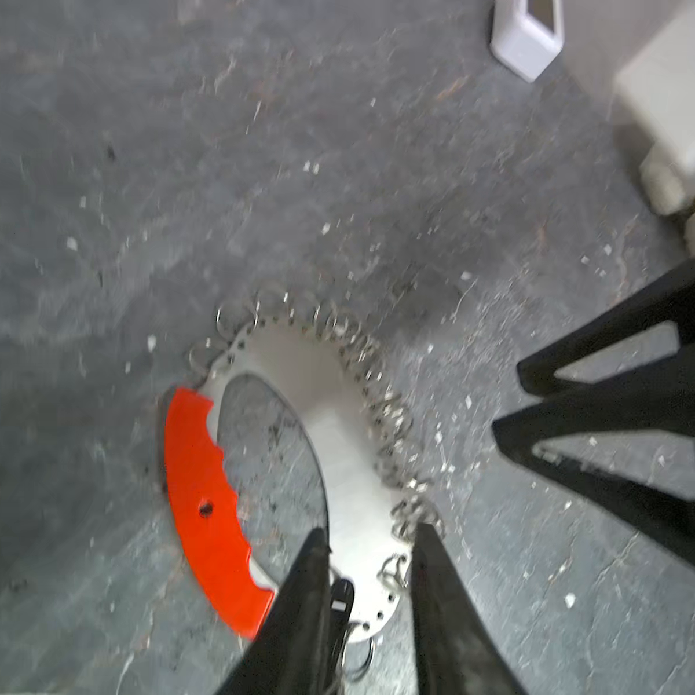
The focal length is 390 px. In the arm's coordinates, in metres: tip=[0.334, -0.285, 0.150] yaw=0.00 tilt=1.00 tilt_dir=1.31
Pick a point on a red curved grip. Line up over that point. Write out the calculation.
Red curved grip: at (204, 498)
Spot straight below the gripper: (278, 551)
Offset right in the image: about -0.040 m
Offset up in the image: about 0.023 m
Image right, in the arm's axes = (cos(yaw), sin(yaw)) = (cos(0.00), sin(0.00)) = (1.000, 0.000)
Image up, in the arm's axes = (-sin(yaw), cos(yaw)) = (0.000, 1.000)
Move = offset right * image right + offset up * image up = -0.040 * (1.000, 0.000) + 0.023 * (0.000, 1.000) = (-0.040, 0.023) m
Goal = tip + move = (0.334, -0.285) + (-0.040, 0.023) = (0.294, -0.262) m
Distance to move = sqrt((-0.040)^2 + 0.023^2) = 0.046 m
Already lined up (within 0.02 m)? 0.046 >= 0.02, so no
